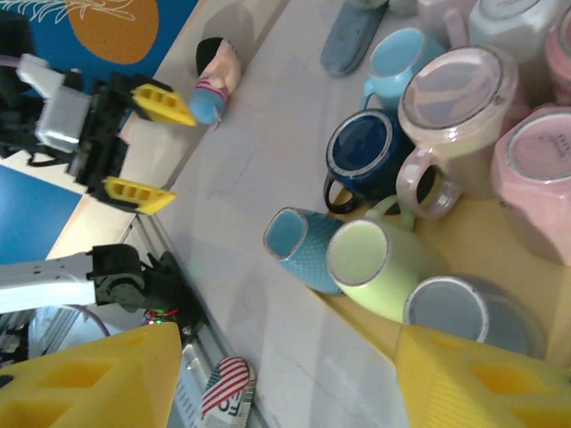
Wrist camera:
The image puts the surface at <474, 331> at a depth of 20.7 cm.
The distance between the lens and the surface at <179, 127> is 79.8 cm.
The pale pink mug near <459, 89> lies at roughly 25.5 cm from the camera.
